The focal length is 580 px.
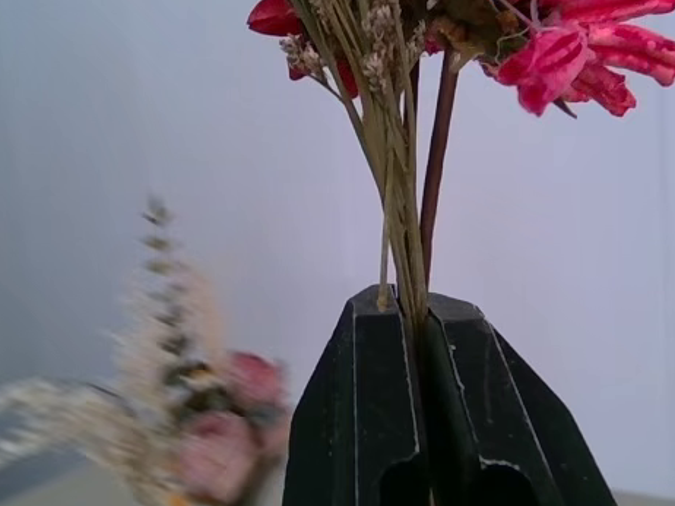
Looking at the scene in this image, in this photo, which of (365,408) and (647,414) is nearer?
(365,408)

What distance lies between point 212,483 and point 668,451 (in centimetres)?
57.2

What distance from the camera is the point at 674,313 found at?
61.0cm

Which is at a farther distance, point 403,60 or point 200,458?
point 200,458

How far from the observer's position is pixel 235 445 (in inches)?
10.73

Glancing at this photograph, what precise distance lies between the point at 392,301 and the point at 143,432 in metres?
0.254

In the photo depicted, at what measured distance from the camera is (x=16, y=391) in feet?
0.933

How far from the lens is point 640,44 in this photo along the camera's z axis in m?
0.103

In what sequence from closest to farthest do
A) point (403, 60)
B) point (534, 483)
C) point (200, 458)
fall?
point (534, 483) < point (403, 60) < point (200, 458)

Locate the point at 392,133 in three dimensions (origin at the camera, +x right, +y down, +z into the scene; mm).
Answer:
(9, -20, 96)

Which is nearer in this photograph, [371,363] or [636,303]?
[371,363]

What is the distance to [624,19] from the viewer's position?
0.336ft

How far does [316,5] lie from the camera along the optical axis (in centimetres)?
9.7

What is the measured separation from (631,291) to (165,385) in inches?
20.67

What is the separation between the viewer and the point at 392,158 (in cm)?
9.6

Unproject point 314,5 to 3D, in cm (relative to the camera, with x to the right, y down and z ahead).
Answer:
(-0.4, -4.2, 9.8)

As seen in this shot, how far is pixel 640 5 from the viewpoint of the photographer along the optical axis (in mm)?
101

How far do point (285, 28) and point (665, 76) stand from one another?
0.238 ft

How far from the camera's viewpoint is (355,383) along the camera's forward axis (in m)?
0.067

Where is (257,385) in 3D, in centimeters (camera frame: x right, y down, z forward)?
(-4.1, 6.9, 30.3)

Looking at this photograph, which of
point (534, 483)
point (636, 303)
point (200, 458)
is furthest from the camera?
point (636, 303)
